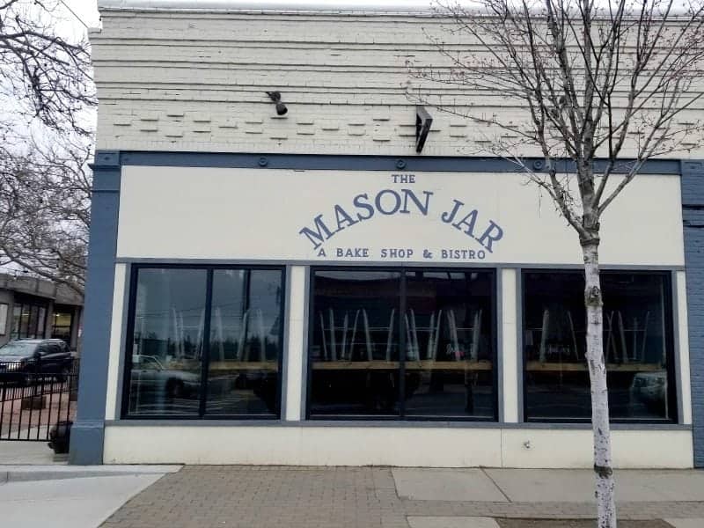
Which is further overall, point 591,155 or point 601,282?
point 601,282

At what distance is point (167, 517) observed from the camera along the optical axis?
6098 millimetres

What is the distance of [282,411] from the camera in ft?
27.0

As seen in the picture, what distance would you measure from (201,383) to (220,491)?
1.74 m

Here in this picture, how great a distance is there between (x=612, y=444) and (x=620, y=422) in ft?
1.03

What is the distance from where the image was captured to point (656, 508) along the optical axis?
6527 mm

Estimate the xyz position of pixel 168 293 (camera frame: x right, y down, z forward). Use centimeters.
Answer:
(-249, 40, 855)

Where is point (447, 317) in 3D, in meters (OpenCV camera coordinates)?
(1.30, 0.72, 8.57)

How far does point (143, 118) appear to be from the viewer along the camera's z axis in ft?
28.5

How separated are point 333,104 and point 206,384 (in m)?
4.19

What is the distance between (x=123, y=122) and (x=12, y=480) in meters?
4.79

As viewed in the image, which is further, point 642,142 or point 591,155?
point 642,142

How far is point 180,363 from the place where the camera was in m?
8.46

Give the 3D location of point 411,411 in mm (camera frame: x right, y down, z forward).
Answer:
(788, 1955, 8352)

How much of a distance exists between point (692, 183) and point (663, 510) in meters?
4.49

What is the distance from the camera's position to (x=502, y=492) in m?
7.06

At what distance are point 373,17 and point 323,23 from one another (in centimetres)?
71

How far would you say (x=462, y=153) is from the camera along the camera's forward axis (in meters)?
8.70

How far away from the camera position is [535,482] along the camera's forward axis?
7484 millimetres

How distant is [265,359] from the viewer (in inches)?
332

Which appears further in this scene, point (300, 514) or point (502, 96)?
point (502, 96)
